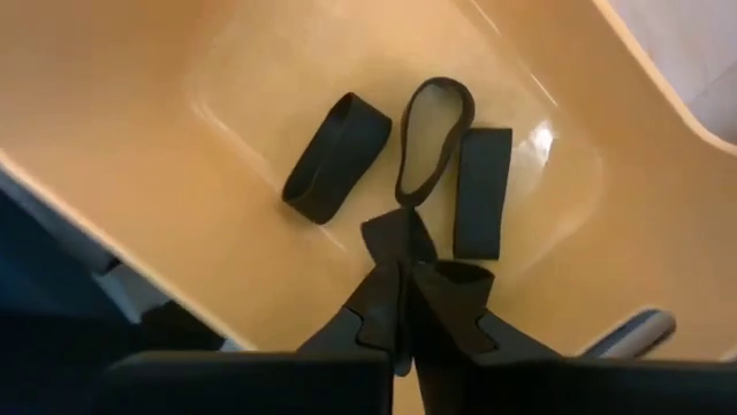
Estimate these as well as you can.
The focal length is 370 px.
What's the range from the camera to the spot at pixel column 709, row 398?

About 1.4 inches

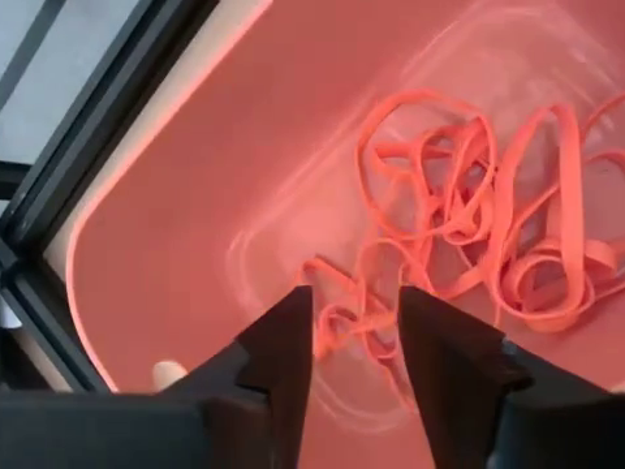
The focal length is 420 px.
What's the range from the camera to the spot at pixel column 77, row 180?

About 8.8 inches

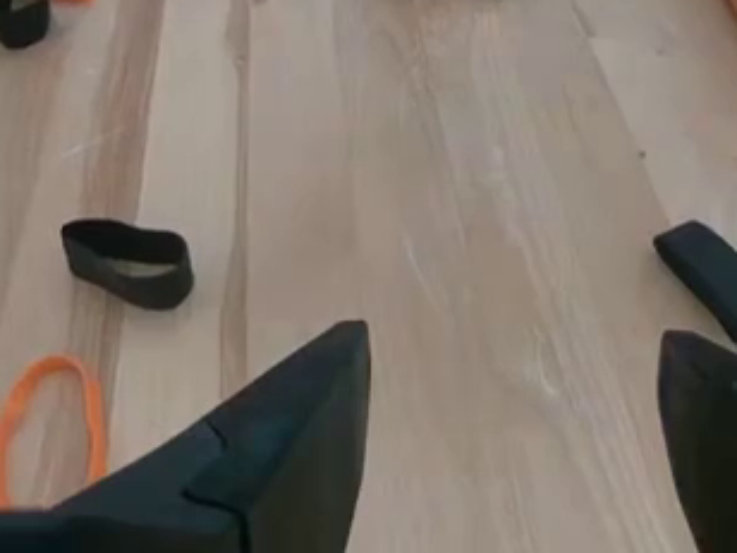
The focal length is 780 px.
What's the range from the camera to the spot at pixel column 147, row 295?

About 12.3 inches

